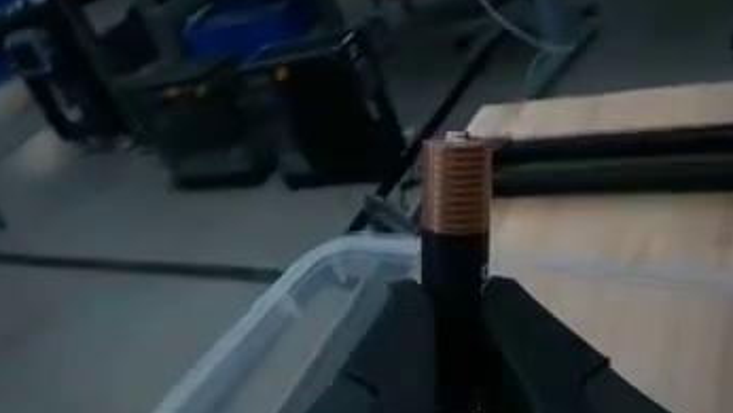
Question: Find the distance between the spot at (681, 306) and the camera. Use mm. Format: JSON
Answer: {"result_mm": 455}

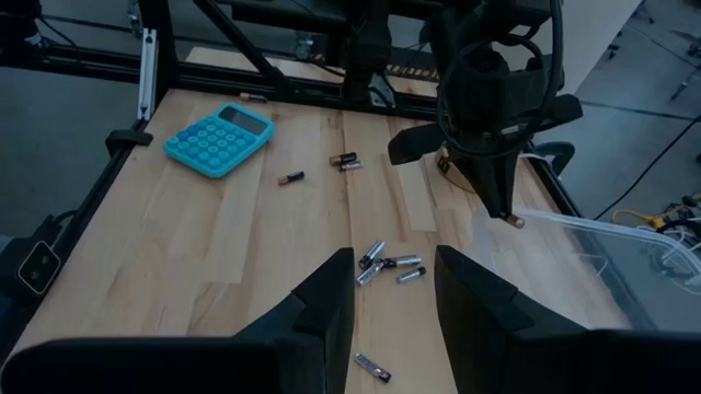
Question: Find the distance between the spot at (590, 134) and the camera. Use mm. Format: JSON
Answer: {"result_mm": 2790}

